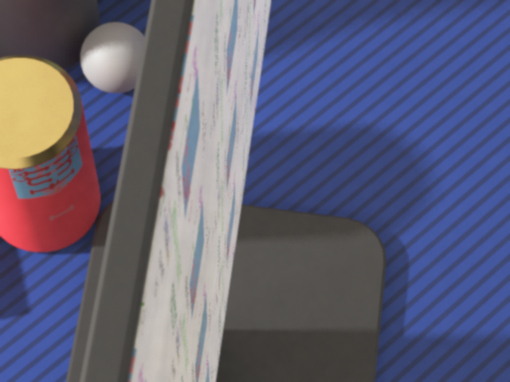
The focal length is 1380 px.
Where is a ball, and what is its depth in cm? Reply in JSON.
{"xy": [112, 56], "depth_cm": 81.3}
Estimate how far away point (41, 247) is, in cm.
79.2
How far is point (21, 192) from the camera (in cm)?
72.2
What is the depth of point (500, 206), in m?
0.822
